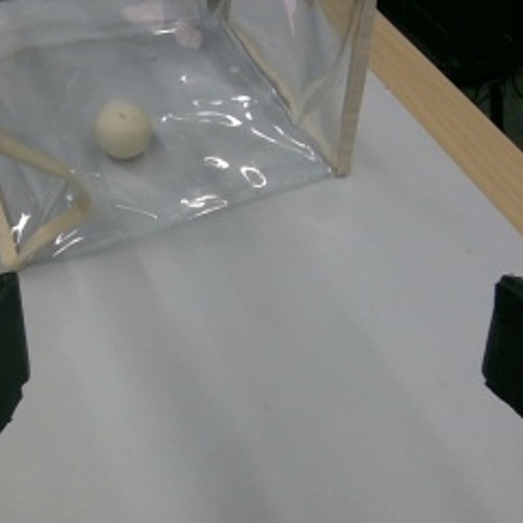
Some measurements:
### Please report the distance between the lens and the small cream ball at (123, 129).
~322 millimeters

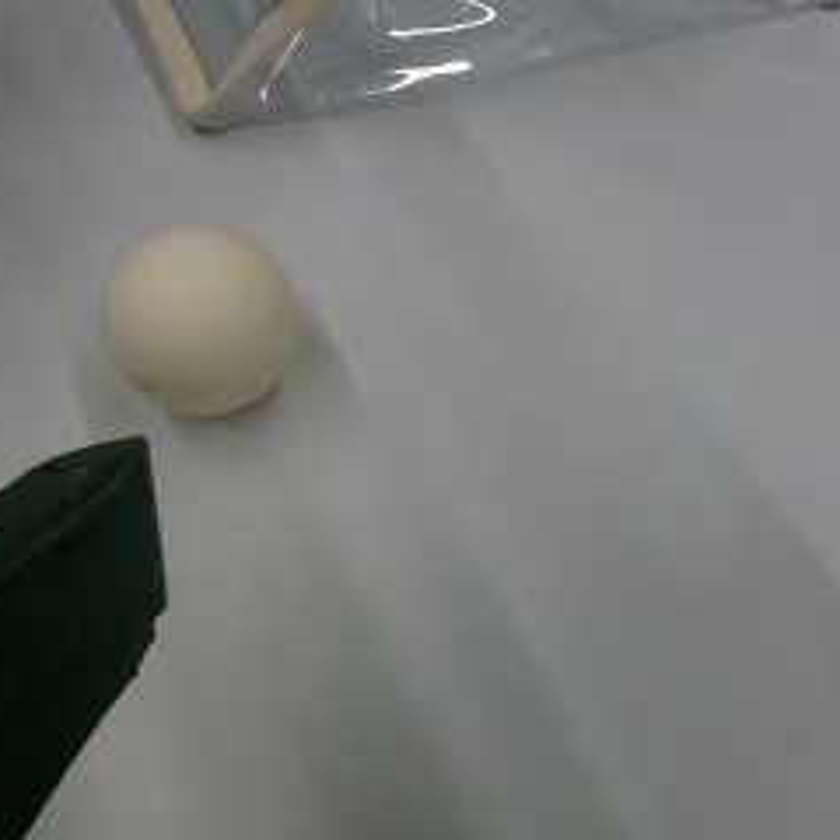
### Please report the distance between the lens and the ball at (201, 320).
~144 millimeters

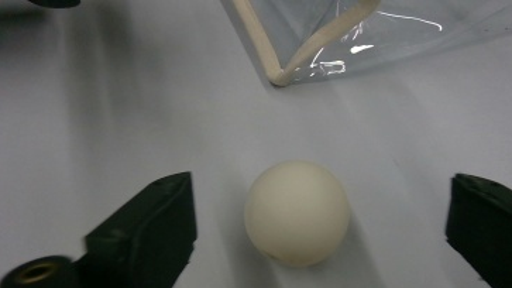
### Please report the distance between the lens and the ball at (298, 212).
~101 millimeters

